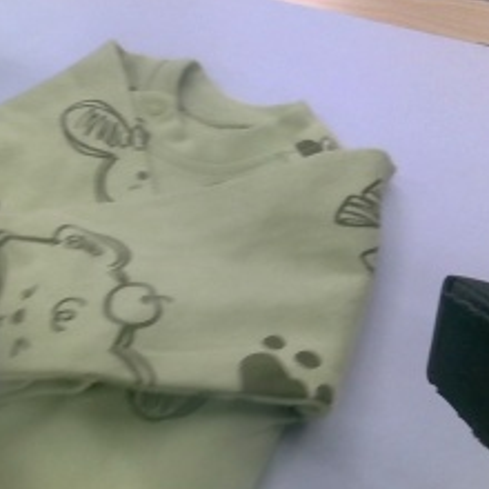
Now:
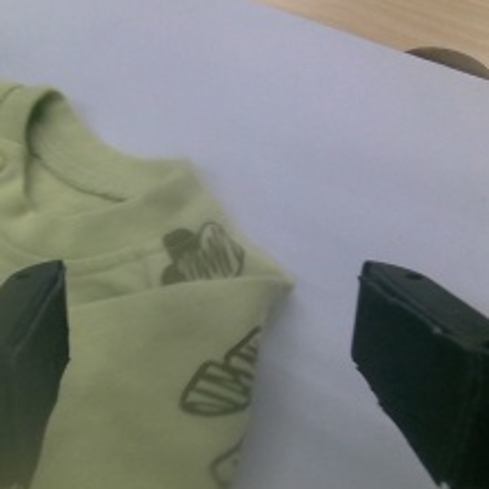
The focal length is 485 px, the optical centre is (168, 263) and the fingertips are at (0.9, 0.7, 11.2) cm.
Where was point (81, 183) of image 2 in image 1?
[221, 121]
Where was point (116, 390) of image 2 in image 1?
[286, 218]
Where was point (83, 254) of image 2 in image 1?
[236, 158]
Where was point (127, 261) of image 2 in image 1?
[271, 159]
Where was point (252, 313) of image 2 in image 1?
[378, 169]
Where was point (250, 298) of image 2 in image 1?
[374, 161]
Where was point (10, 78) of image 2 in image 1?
[157, 56]
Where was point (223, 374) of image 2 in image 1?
[362, 203]
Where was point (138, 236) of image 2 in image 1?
[277, 144]
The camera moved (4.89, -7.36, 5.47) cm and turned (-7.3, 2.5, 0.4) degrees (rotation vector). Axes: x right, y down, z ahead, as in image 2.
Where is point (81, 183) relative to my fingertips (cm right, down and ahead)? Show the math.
Match in image 1: (221, 121)
Lens distortion: small
Corrected for the turn = (221, 121) rotated by (7.3, -2.5, -0.4) degrees = (200, 51)
Shift in y = 51 - 183 = -132 px
Pixels from centre = 51 - 263 = -212 px
Depth = (focal length * move down - pixels from centre * move ahead) / shift = (485 * (-7.36) - (-212) * 5.47) / (-132) = (-3569.6 - (-1159.64)) / (-132) = -2409.96 / (-132) = 18.3 cm
Right of the camera = (x - centre x) * depth / focal length = (81 - 168) * 18.3 / 485 = -3.3 cm
Down from the camera = (y - centre y) * depth / focal length = (183 - 263) * 18.3 / 485 = -3.0 cm
Offset = (right, down, depth) - fingertips = (-3.3, -3.0, 18.3) - (0.9, 0.7, 11.2) = (-4.2, -3.7, 7.1) cm
Between the fingers? no
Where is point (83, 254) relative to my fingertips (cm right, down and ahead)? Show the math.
Match in image 1: (236, 158)
Lens distortion: small
Corrected for the turn = (236, 158) rotated by (7.3, -2.5, -0.4) degrees = (216, 91)
Shift in y = 91 - 254 = -163 px
Pixels from centre = 91 - 263 = -172 px
Depth = (focal length * move down - pixels from centre * move ahead) / shift = (485 * (-7.36) - (-172) * 5.47) / (-163) = (-3569.6 - (-940.84)) / (-163) = -2628.76 / (-163) = 16.1 cm
Right of the camera = (x - centre x) * depth / focal length = (83 - 168) * 16.1 / 485 = -2.8 cm
Down from the camera = (y - centre y) * depth / focal length = (254 - 263) * 16.1 / 485 = -0.3 cm
Offset = (right, down, depth) - fingertips = (-2.8, -0.3, 16.1) - (0.9, 0.7, 11.2) = (-3.7, -1.0, 4.9) cm
Between the fingers? no
